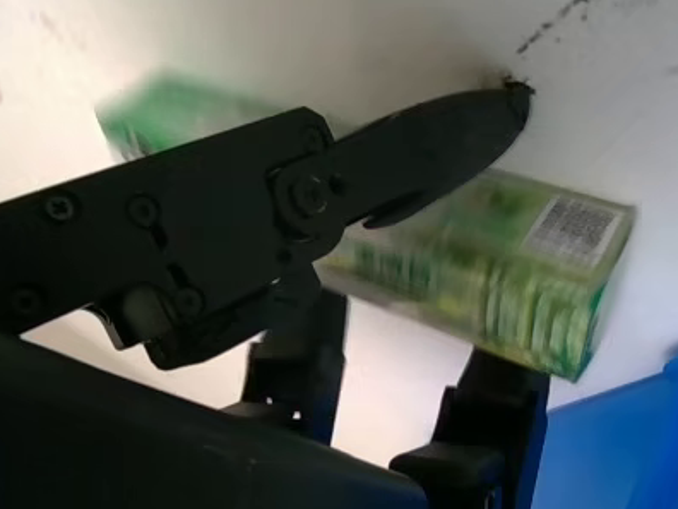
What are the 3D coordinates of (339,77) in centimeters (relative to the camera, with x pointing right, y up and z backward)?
(0.1, 4.8, -19.0)

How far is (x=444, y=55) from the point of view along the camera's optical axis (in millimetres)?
167

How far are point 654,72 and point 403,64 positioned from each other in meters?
0.061

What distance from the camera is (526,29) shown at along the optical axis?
0.497ft

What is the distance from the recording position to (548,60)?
0.154 meters

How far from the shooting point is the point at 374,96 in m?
0.188

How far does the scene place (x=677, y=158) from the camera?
6.06 inches

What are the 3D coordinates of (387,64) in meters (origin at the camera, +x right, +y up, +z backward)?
(0.013, 0.049, -0.178)

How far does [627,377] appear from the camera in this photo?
21.4 centimetres

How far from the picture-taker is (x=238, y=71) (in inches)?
8.21

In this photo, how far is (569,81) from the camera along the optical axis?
0.507 ft

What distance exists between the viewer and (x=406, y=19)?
16.6 centimetres

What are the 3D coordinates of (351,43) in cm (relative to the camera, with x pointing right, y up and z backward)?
(0.4, 5.4, -18.0)
